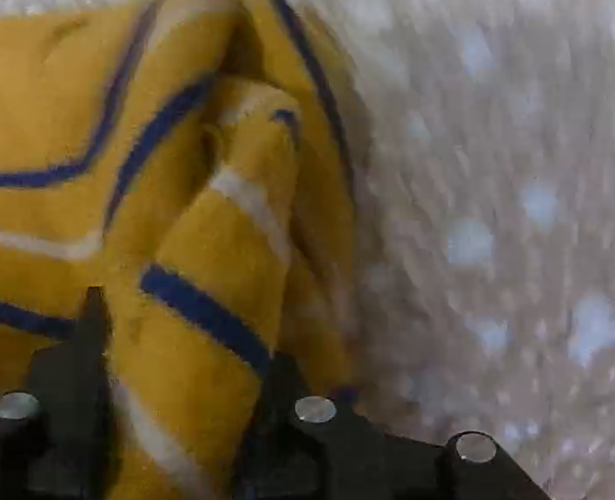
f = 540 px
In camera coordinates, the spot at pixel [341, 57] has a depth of 7.4 inches.
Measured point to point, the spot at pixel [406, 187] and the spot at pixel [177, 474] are 4.4 inches apart.
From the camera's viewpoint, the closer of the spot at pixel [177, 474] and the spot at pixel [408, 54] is the spot at pixel [177, 474].
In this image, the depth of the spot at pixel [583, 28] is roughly 6.0 inches.
